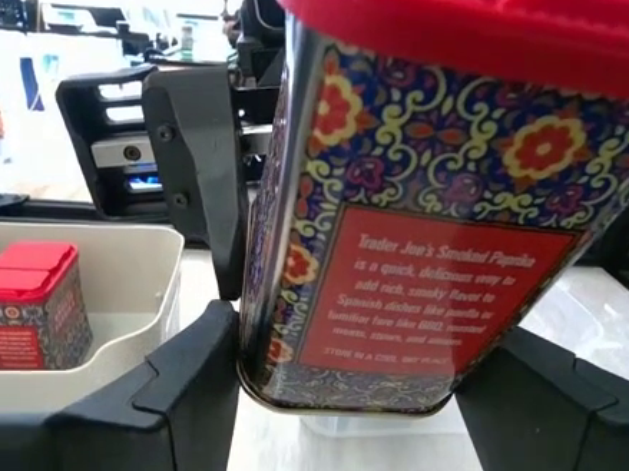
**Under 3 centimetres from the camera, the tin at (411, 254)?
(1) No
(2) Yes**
1

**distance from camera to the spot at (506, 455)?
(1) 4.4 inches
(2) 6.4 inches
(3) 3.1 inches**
3

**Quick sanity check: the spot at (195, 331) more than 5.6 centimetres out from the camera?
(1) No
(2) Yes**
2

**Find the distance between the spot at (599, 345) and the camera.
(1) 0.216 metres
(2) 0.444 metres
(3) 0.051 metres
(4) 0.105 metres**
2

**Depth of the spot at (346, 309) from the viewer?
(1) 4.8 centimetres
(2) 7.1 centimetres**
2

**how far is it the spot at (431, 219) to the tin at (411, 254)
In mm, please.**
6 millimetres

